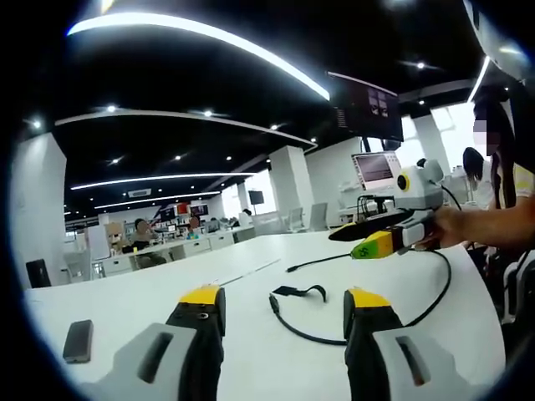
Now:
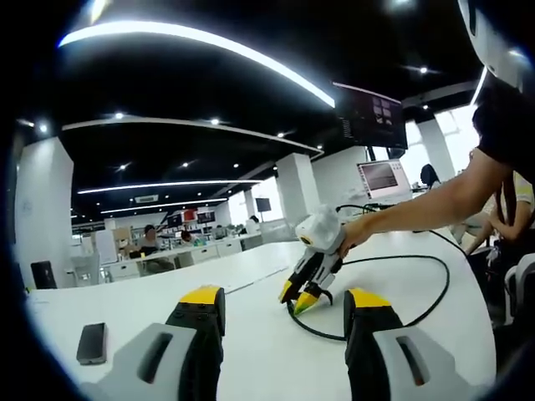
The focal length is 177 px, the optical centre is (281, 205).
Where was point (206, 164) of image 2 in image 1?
[200, 157]
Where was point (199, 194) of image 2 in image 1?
[192, 187]
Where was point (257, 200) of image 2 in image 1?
[250, 192]
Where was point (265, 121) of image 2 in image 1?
[259, 113]
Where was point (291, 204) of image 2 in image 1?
[284, 197]
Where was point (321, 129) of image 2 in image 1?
[315, 122]
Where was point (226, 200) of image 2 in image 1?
[219, 193]
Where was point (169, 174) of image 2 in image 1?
[162, 167]
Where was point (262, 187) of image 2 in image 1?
[255, 180]
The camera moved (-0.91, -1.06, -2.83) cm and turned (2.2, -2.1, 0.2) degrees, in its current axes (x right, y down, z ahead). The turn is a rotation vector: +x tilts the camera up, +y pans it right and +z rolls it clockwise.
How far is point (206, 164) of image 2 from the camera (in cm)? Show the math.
Match in image 1: (200, 157)
Lens distortion: too large to triangulate
Depth by eye ≈ 444.0 cm
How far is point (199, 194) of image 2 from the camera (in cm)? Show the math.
Match in image 1: (192, 187)
Lens distortion: too large to triangulate
Depth by eye ≈ 594.8 cm
